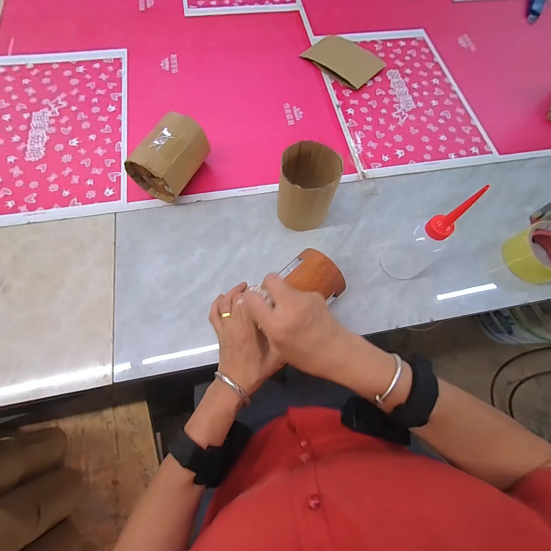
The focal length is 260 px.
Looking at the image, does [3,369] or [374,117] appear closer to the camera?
[3,369]

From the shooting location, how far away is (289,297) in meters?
0.262

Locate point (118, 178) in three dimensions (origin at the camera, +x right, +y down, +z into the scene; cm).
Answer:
(-27.7, -17.1, 46.5)

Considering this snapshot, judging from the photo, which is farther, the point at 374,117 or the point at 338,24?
the point at 338,24

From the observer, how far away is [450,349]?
3.456ft

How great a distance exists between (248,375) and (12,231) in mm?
440

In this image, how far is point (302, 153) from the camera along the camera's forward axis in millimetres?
390

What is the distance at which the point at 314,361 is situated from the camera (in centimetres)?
25.1

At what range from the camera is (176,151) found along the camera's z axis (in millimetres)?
391

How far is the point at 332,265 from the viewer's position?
33.7cm

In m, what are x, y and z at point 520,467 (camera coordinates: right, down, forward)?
(0.200, 0.157, 0.215)

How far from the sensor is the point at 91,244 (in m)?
0.417

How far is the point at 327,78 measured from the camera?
1.885 feet

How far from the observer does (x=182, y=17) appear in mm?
639

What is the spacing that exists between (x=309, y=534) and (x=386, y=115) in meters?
0.664

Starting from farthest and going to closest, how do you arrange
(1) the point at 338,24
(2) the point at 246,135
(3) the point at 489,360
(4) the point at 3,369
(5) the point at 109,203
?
(3) the point at 489,360, (1) the point at 338,24, (2) the point at 246,135, (5) the point at 109,203, (4) the point at 3,369

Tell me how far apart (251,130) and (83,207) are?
0.329 meters

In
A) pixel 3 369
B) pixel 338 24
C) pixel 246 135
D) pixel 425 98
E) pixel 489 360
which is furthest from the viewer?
pixel 489 360

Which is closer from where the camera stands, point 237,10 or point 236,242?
point 236,242

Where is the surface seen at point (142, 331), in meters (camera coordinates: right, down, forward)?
(-0.190, 0.080, 0.376)

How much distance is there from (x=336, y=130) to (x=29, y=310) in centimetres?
60.3

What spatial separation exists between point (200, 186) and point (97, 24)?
0.530 m

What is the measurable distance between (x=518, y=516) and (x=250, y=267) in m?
0.354
